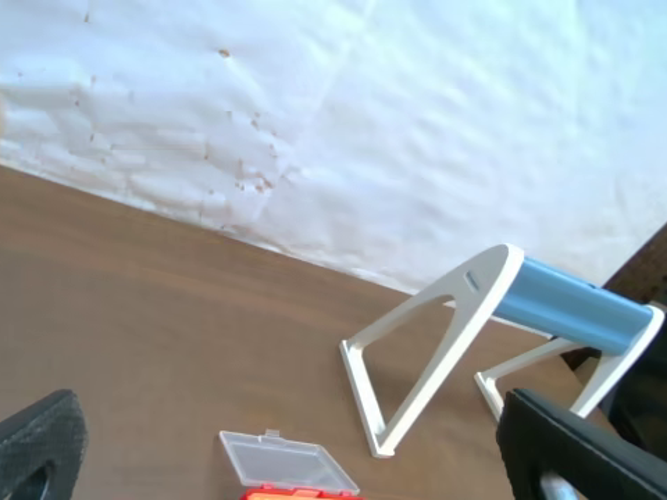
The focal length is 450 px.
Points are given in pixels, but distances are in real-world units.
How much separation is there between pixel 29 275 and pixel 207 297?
0.211 metres

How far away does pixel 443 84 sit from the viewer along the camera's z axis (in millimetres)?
663

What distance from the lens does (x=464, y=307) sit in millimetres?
496

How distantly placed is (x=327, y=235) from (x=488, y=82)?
0.333 m

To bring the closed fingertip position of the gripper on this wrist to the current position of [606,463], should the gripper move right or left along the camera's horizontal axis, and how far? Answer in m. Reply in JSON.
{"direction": "right", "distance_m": 0.050}

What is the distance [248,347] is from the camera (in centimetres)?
56.0

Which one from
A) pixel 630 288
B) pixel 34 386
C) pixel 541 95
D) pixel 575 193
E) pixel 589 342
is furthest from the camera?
pixel 630 288

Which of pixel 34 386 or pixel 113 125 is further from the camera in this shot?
pixel 113 125

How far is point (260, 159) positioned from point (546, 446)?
24.06 inches

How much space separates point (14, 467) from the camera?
2.82 inches

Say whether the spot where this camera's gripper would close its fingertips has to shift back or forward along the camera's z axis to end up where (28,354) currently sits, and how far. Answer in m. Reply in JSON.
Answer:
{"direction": "forward", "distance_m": 0.295}

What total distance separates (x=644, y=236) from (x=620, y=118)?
33.5 centimetres

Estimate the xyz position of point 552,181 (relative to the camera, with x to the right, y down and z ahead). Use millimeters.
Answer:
(381, -121, 839)

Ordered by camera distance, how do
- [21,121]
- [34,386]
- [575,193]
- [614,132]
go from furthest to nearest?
[575,193], [614,132], [21,121], [34,386]

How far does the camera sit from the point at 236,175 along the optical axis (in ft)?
2.147

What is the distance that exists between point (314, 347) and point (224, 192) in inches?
10.42

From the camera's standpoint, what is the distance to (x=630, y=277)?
1.099 m

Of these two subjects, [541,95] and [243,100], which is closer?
[243,100]

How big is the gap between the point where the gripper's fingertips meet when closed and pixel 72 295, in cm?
46.2

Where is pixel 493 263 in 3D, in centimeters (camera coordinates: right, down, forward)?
(16.5, 1.4, 48.9)

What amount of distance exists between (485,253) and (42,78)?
55.4 centimetres

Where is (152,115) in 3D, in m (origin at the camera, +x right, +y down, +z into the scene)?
(-0.238, -0.176, 0.568)

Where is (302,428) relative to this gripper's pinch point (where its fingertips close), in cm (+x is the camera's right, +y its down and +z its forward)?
(-2.6, 16.9, 41.9)

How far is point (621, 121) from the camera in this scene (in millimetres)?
800

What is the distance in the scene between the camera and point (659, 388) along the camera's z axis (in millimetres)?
1115

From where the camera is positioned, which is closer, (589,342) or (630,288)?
(589,342)

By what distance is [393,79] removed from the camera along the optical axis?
25.09 inches
